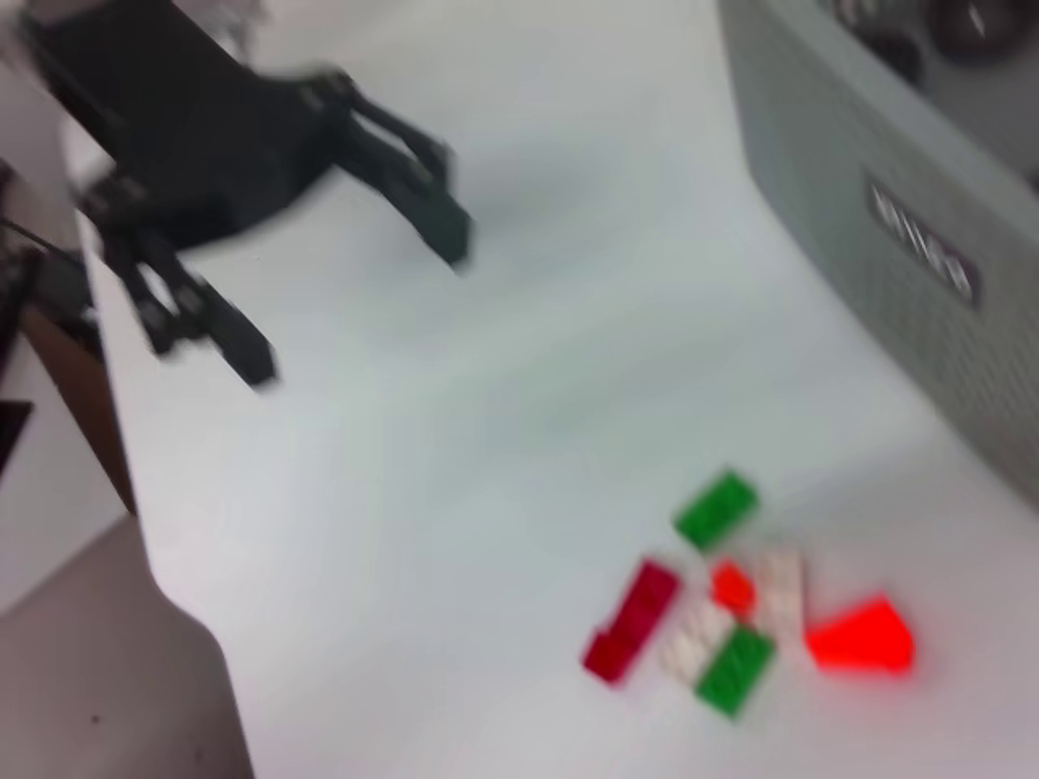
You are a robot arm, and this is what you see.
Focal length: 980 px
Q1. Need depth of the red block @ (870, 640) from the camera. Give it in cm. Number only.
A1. 32.9

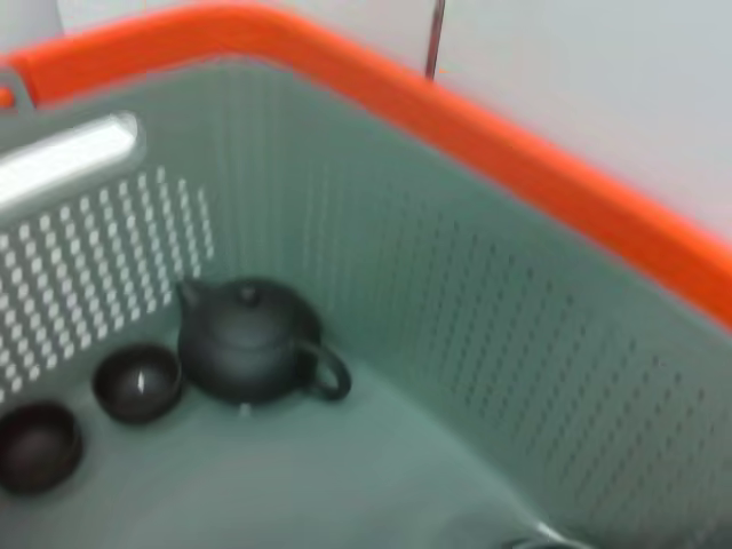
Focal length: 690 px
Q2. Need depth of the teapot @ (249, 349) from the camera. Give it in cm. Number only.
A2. 37.4

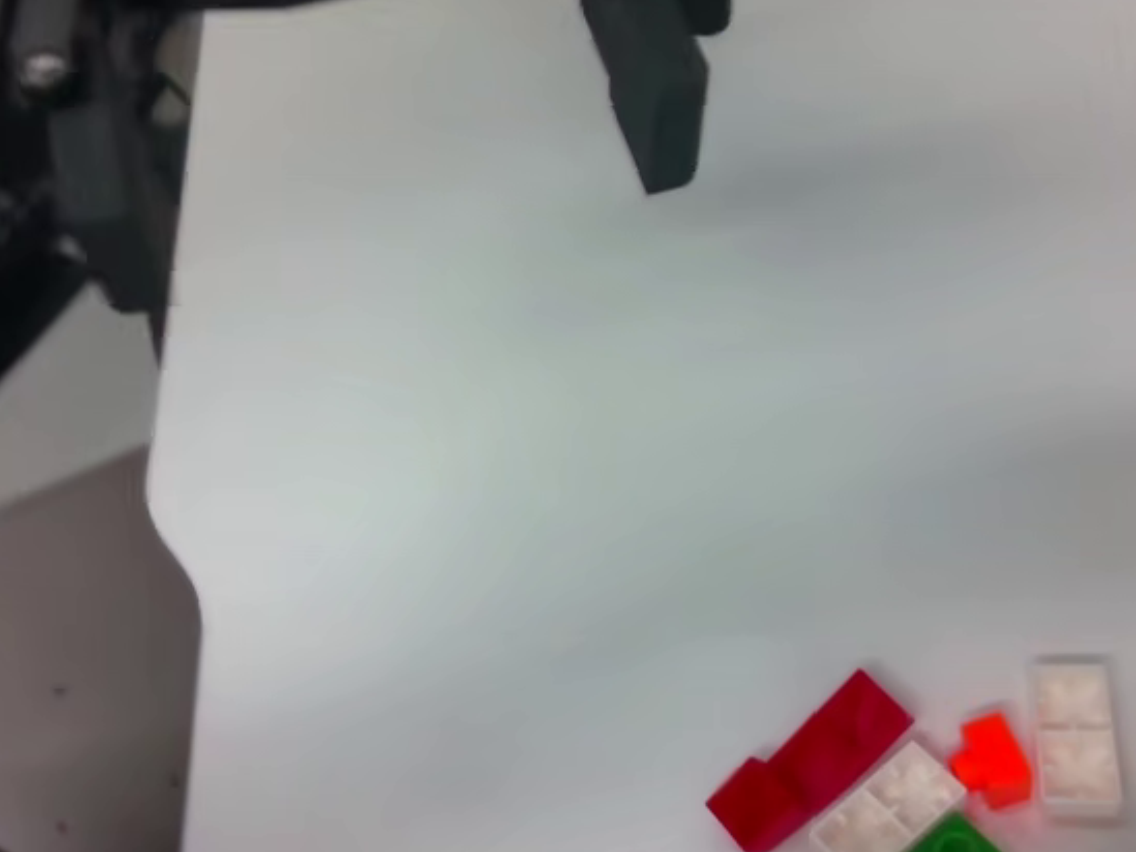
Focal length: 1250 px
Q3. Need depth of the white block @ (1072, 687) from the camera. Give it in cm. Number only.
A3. 28.5

